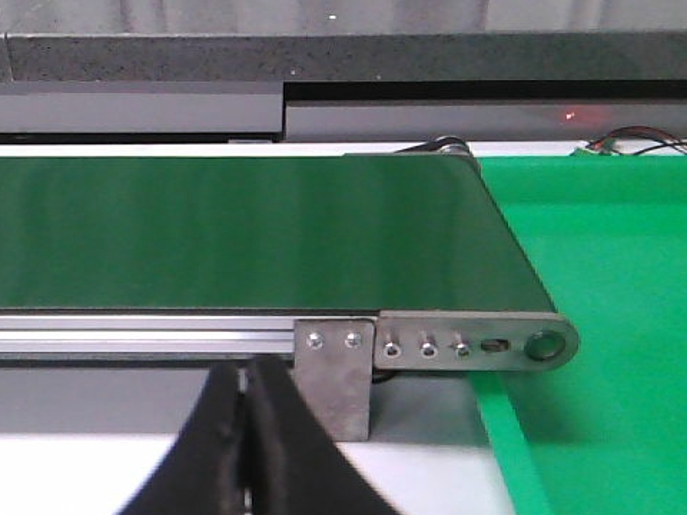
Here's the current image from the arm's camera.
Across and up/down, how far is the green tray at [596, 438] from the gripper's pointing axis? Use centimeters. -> Right by 15.4 cm, then down by 13.1 cm.
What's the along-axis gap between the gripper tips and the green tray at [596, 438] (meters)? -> 0.166 m.
